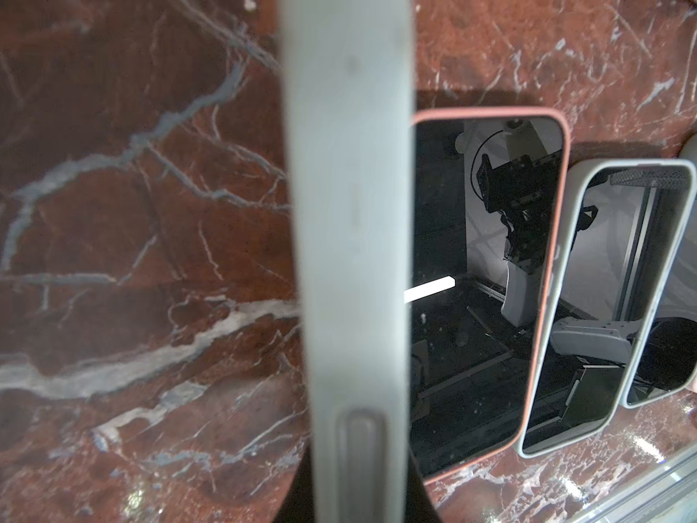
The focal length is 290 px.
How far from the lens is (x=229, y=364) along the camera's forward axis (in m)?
0.104

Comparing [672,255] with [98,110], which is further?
[672,255]

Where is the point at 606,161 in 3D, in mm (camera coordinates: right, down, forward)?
(102, -37, 113)

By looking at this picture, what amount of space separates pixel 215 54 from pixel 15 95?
45 millimetres

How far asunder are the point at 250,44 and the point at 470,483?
0.220 meters

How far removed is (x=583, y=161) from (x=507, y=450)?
0.503 ft

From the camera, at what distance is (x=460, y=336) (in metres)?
0.119

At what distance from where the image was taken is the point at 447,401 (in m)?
0.127

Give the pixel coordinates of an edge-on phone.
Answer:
(348,271)

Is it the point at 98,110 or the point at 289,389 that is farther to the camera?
the point at 289,389

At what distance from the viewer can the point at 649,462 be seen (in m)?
0.239

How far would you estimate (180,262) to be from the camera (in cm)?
9.0

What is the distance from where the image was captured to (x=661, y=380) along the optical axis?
18.0cm

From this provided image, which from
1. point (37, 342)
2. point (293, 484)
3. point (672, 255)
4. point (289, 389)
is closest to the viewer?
point (293, 484)

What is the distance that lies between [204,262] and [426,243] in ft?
0.237

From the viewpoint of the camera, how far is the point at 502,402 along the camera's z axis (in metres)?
0.139

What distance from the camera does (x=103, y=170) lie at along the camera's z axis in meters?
0.078

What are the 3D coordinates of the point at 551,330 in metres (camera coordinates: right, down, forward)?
(0.096, 0.030, 0.135)
